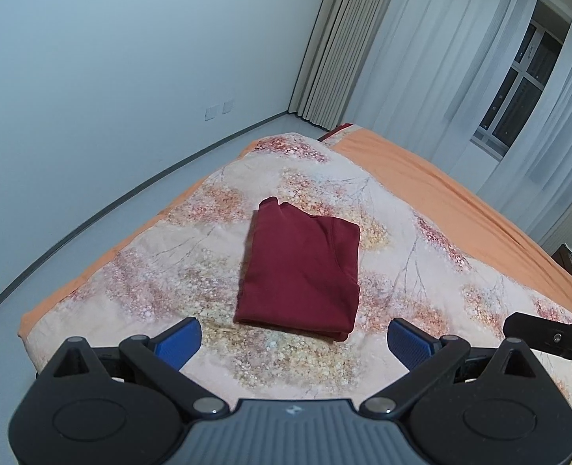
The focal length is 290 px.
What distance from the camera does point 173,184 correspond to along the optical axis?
63.09 inches

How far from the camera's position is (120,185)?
4.267 ft

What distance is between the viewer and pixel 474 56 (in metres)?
1.65

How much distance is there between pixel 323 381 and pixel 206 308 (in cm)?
21.0

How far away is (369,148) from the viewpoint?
50.33 inches

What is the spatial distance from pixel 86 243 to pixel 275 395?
4.127ft

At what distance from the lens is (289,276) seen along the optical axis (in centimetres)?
48.0

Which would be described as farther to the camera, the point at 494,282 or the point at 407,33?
the point at 407,33

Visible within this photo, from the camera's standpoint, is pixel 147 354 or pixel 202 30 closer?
pixel 147 354

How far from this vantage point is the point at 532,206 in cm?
197.0

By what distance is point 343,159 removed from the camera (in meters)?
0.81

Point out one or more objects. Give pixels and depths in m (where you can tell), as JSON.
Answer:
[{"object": "dark red garment", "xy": [300, 269], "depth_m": 0.494}, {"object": "orange sheet", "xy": [449, 196], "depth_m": 1.216}, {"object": "white wall", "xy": [114, 74], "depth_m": 0.899}, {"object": "window", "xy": [520, 89]}, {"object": "floral quilt", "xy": [174, 260], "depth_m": 0.480}]

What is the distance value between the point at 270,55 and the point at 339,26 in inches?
28.37

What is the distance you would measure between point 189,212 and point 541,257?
1697 mm

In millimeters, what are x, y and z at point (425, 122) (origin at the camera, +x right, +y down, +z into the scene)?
(1155, -940, 2158)

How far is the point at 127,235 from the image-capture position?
4.228 ft

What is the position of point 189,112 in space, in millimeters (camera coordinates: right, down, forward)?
(-532, -658, 1467)

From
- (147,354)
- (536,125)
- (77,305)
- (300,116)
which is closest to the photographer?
(147,354)
